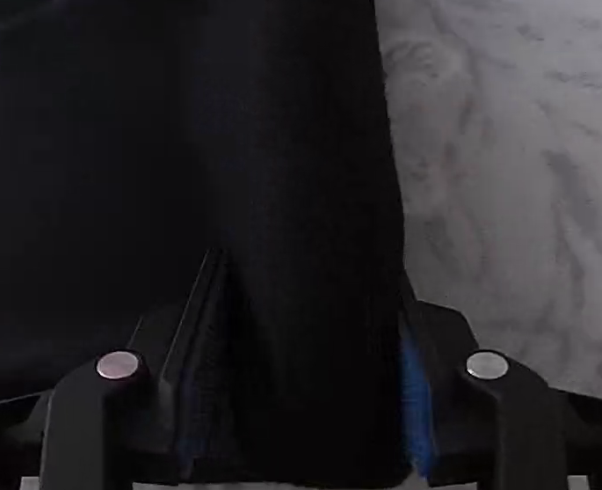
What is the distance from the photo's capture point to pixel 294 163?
0.117 metres

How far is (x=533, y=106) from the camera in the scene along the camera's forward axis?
144 millimetres

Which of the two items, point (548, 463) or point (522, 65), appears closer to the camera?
point (548, 463)

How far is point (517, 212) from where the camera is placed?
0.449 feet

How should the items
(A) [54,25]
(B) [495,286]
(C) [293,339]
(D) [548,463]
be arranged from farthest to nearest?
(A) [54,25] → (B) [495,286] → (C) [293,339] → (D) [548,463]

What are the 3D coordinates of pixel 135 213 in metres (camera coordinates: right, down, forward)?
(-0.044, -0.007, 0.139)

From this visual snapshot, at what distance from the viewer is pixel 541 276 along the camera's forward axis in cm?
13.0

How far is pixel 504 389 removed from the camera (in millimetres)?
75

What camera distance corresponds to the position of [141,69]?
14.5 centimetres

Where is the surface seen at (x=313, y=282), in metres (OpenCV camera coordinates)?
(0.002, 0.008, 0.110)

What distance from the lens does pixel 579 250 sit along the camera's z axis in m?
0.130

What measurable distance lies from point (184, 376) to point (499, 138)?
0.355 ft

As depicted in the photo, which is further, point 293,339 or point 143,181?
point 143,181

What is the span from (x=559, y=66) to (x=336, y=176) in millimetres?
85

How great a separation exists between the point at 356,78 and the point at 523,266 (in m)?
0.065

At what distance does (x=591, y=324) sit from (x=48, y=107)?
167mm

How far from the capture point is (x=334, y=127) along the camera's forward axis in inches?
4.74

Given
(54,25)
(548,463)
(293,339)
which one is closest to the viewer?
(548,463)

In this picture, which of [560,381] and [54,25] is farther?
[54,25]

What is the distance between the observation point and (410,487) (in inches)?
4.89

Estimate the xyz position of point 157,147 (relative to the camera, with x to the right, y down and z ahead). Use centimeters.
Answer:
(-3.8, -2.5, 14.0)

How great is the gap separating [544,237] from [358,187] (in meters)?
0.055
